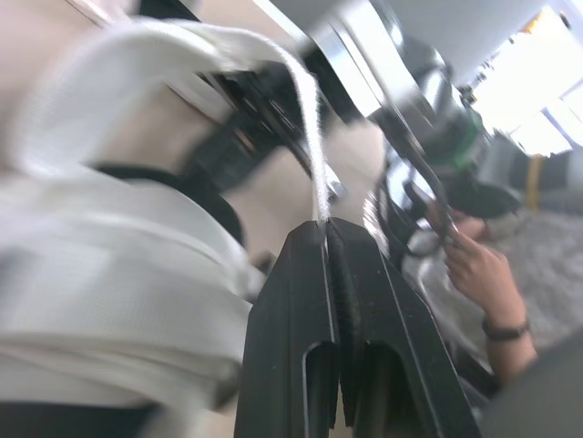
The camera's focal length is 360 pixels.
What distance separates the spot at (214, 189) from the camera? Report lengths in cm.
Looks like 18cm.
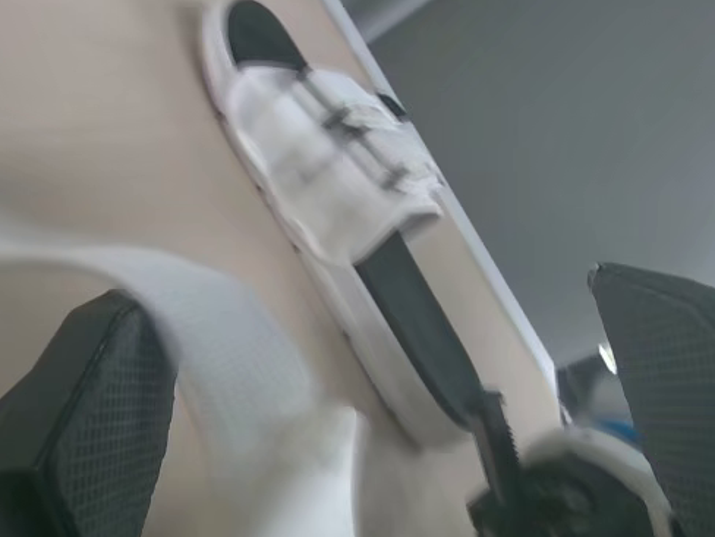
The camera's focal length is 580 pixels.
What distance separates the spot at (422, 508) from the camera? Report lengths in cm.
Looks like 29cm.
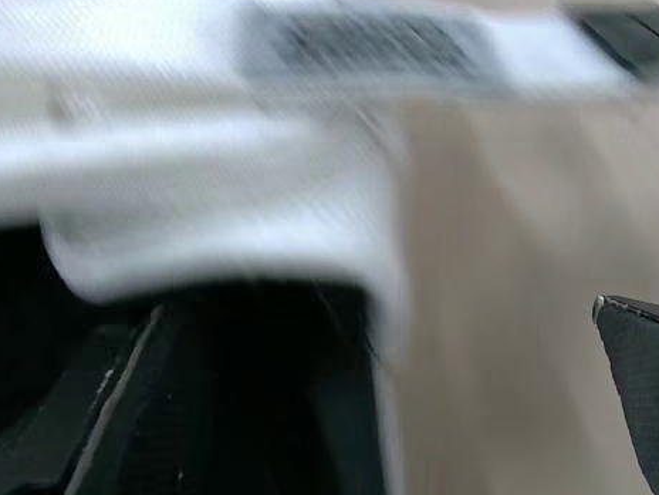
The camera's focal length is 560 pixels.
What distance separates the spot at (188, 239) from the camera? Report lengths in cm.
Looks like 8cm.
